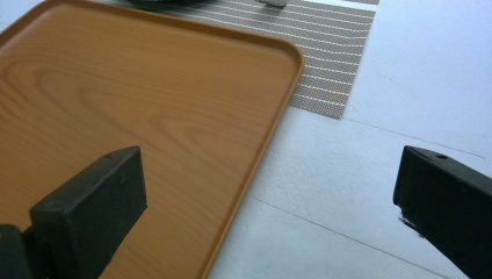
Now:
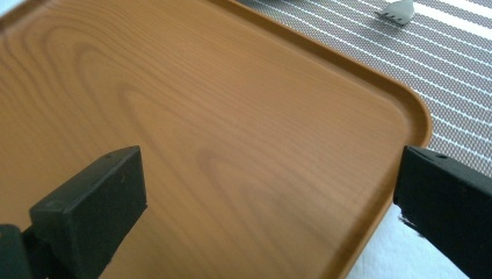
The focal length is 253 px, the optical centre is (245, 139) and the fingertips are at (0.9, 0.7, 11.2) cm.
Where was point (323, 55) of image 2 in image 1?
[231, 36]
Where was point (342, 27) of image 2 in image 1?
[242, 17]
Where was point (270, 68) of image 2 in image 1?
[195, 52]
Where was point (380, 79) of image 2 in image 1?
[268, 41]
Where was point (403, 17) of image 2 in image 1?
[280, 2]
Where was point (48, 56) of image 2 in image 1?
[11, 85]
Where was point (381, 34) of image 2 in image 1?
[268, 16]
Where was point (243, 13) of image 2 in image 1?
[168, 22]
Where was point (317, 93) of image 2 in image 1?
[231, 60]
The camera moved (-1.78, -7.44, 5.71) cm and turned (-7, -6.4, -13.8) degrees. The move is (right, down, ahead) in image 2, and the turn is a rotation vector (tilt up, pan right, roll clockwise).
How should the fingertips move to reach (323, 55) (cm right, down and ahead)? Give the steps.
In image 1: (231, 36)
Lens distortion: small
Without the rotation = (231, 36) rotated by (7, 6.4, 13.8) degrees = (290, 1)
Disparity in y = 1 − 55 = -54 px
Pixels from centre = 1 − 139 = -138 px
Depth = (focal length × move down − pixels from centre × move ahead) / disparity = (253 × (-7.44) − (-138) × 5.71) / (-54) = (-1882.32 − (-787.98)) / (-54) = -1094.34 / (-54) = 20.3 cm
Right of the camera = (x − centre x) × depth / focal length = (323 − 245) × 20.3 / 253 = 6.3 cm
Down from the camera = (y − centre y) × depth / focal length = (55 − 139) × 20.3 / 253 = -6.7 cm
From the fingertips = (right, down, depth) − fingertips = (6.3, -6.7, 20.3) − (0.9, 0.7, 11.2) = (5.4, -7.4, 9.1) cm
Between the fingers? no
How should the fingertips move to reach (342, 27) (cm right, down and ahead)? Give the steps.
In image 1: (242, 17)
Lens distortion: small
Without the rotation = (242, 17) rotated by (7, 6.4, 13.8) degrees = (307, -19)
Disparity in y = -19 − 27 = -46 px
Pixels from centre = -19 − 139 = -158 px
Depth = (focal length × move down − pixels from centre × move ahead) / disparity = (253 × (-7.44) − (-158) × 5.71) / (-46) = (-1882.32 − (-902.18)) / (-46) = -980.14 / (-46) = 21.3 cm
Right of the camera ≈ 8.3 cm
Down from the camera ≈ -9.5 cm
From the fingertips = (right, down, depth) − fingertips = (8.3, -9.5, 21.3) − (0.9, 0.7, 11.2) = (7.4, -10.2, 10.1) cm
Between the fingers? no
